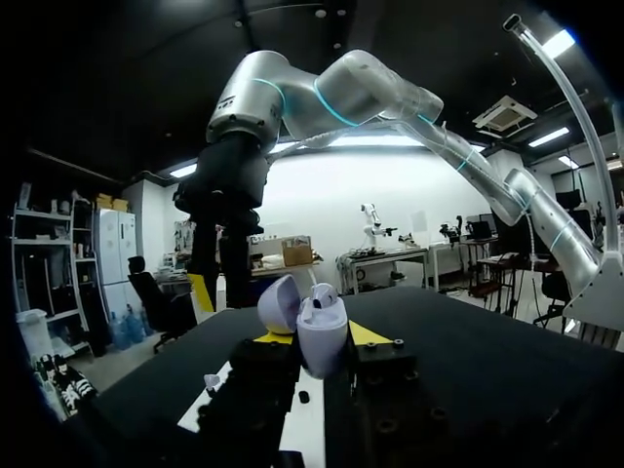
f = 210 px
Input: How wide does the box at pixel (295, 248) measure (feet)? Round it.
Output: 1
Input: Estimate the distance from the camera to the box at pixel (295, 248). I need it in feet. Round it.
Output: 8
